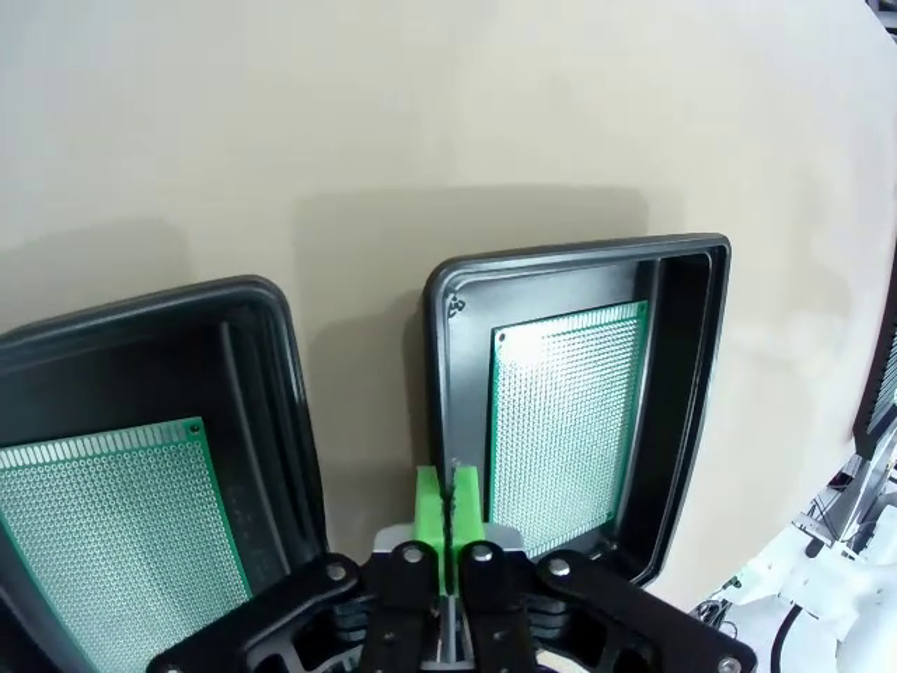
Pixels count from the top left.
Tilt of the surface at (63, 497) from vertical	89 deg
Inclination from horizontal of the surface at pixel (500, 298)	0 deg
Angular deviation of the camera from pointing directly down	34 deg
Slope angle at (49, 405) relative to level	7 deg
